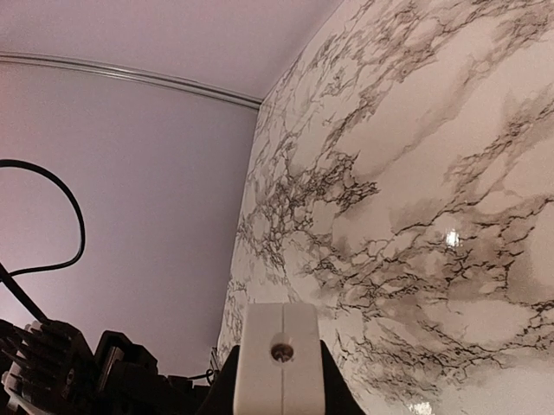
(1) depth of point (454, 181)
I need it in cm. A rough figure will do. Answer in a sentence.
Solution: From where the picture was taken, point (454, 181) is about 17 cm away.
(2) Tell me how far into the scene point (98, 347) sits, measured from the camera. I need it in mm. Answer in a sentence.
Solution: The camera sees point (98, 347) at a depth of 148 mm.
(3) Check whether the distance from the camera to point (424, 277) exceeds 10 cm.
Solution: Yes
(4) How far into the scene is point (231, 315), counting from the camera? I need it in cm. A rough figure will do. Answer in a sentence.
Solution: Looking through the camera, point (231, 315) is about 65 cm away.
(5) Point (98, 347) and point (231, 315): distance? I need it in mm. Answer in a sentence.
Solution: The Euclidean distance from point (98, 347) to point (231, 315) measures 525 mm.
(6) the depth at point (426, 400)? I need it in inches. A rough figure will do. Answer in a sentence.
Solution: From where the picture was taken, point (426, 400) is about 6 in away.
